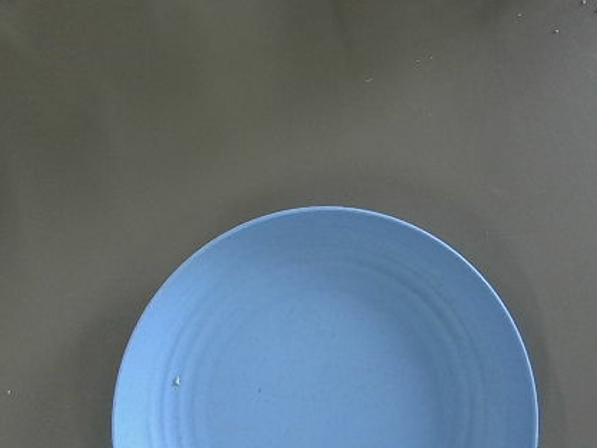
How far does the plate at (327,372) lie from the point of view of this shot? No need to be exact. 38 centimetres
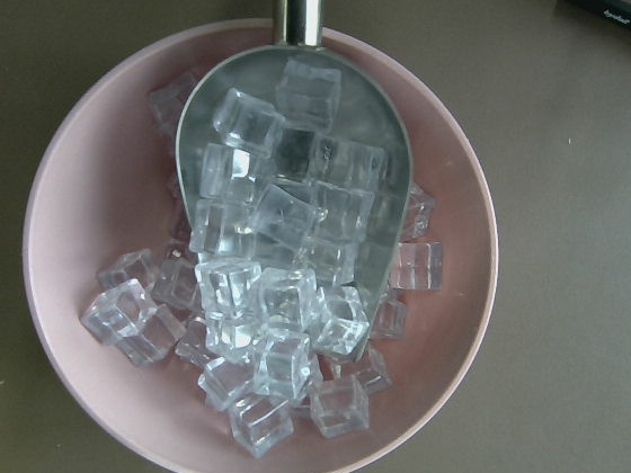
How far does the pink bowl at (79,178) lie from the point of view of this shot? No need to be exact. 23 centimetres
